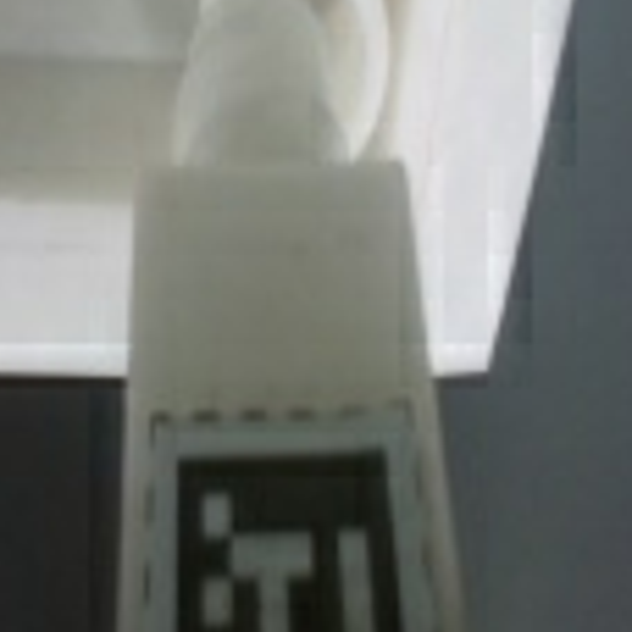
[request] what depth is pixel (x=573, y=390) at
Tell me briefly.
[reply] 23.9cm from the camera.
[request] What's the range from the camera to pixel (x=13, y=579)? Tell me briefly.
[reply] 24.8cm or so.
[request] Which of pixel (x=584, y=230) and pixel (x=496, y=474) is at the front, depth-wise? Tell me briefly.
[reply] Pixel (x=584, y=230) is the nearer one.
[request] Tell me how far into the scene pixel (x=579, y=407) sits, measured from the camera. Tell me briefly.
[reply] The depth is 24.2cm.
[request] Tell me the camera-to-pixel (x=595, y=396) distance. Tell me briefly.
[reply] Maybe 24.0cm.
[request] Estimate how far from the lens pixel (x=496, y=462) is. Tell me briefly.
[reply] Estimated at 24.8cm.
